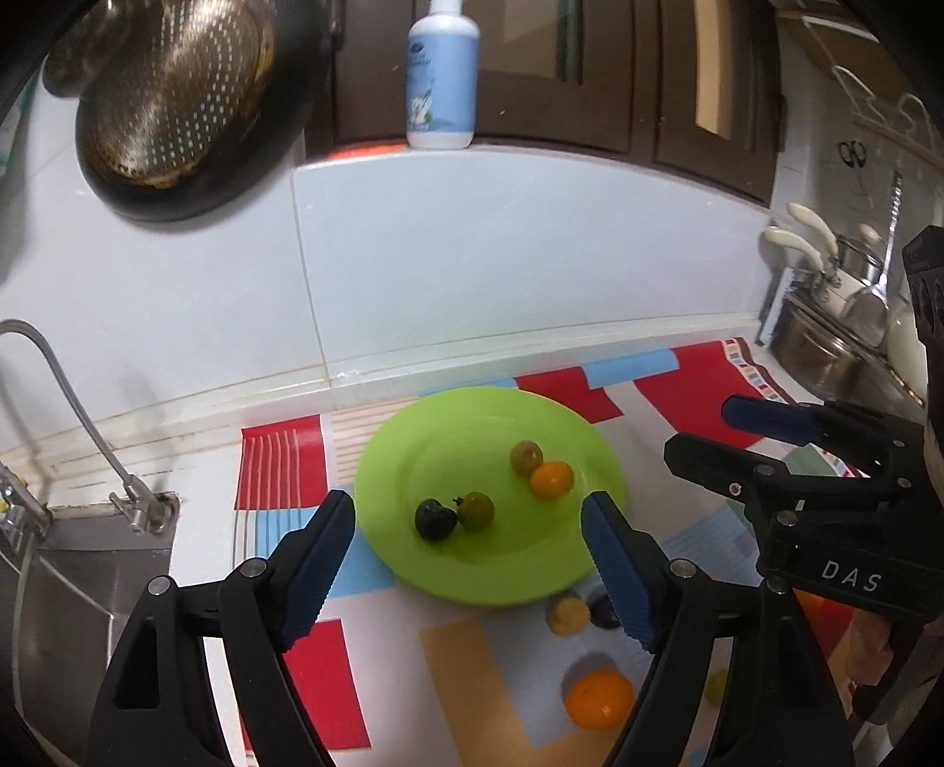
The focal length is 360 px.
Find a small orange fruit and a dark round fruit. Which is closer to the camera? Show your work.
Small orange fruit: at (552, 480), depth ≈ 26.6 cm
Dark round fruit: at (434, 520), depth ≈ 23.9 cm
Depths: 23.9 < 26.6
Closer to the camera: dark round fruit
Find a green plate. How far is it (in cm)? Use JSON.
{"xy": [447, 446], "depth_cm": 32.1}
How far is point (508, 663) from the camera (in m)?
0.183
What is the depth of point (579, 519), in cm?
25.9
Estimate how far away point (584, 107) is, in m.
0.286
